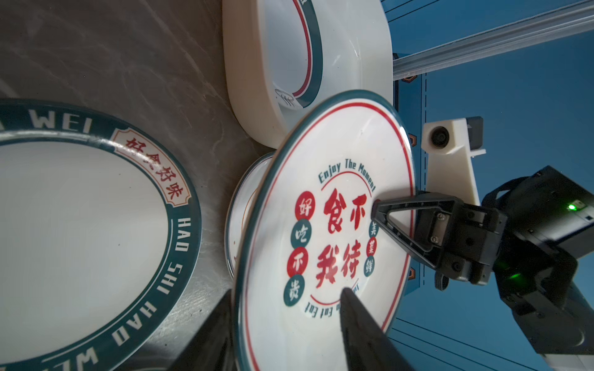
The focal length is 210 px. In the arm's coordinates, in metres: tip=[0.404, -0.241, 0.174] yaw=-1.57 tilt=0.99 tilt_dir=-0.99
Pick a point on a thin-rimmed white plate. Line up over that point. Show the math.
Thin-rimmed white plate: pixel (242, 200)
Where the gripper would land: (271, 295)
Error right in the image ≈ 0.094 m (as if seen from straight overhead; perspective puts the point's pixel left of the landing spot)
Error up in the image ≈ 0.032 m
Image right, in the arm's axes = (cos(yaw), sin(yaw)) = (cos(-1.57), sin(-1.57)) = (0.001, -1.000)
Image up, in the arm's axes = (-sin(yaw), cos(yaw)) = (1.000, 0.001)
Move = error right × image right + error up × image up = 0.094 × (0.001, -1.000) + 0.032 × (1.000, 0.001) = (0.032, -0.094) m
Goal = tip + move = (0.404, -0.241) + (0.032, -0.094) = (0.436, -0.335) m
Distance to move = √(0.032² + (-0.094)²) = 0.099 m
Lined up to begin with (within 0.02 m)? 0.099 ≥ 0.02, so no
